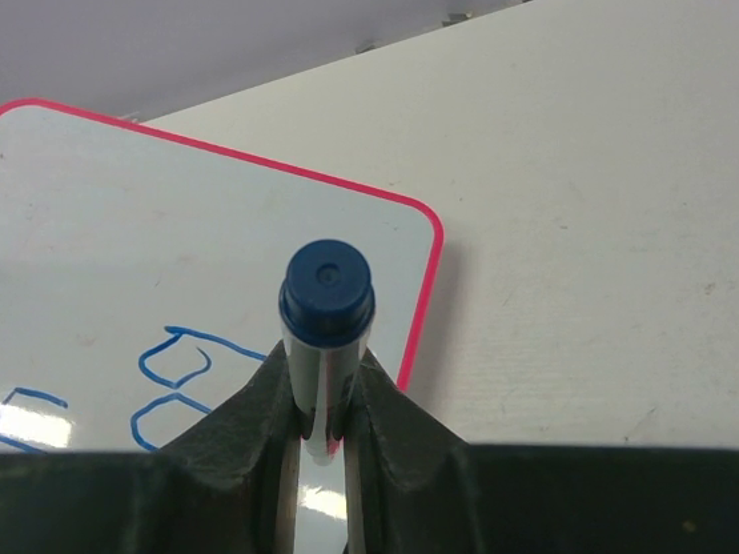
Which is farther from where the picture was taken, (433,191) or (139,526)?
(433,191)

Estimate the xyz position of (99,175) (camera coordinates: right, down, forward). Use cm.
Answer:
(-16.7, -6.3, 34.6)

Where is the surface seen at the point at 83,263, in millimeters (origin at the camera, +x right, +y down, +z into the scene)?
(-159, -8, 311)

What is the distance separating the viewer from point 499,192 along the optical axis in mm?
392

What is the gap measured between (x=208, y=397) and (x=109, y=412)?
0.154ft

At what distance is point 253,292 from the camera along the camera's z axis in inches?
12.35

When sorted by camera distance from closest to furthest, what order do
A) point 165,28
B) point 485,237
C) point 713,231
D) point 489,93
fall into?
point 713,231
point 485,237
point 489,93
point 165,28

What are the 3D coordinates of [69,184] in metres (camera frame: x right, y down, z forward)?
(-0.183, -0.056, 0.340)

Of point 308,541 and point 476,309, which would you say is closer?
point 308,541

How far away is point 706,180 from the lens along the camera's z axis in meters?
0.336

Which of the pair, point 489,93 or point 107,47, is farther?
point 107,47

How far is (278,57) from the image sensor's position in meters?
0.666

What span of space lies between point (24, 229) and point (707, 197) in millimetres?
384

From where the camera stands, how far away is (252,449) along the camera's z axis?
0.077 m

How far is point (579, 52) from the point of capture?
0.452m

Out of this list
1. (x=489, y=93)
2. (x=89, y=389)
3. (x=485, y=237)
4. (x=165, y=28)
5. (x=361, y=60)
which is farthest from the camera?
(x=165, y=28)

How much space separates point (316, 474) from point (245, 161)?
0.199 m

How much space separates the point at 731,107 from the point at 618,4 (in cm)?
16.0

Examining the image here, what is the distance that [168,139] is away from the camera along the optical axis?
367 mm

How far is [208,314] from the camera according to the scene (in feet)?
0.994

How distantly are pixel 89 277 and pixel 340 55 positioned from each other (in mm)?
443

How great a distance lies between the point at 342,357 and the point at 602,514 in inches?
2.15

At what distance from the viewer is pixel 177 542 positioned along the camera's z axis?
0.040m
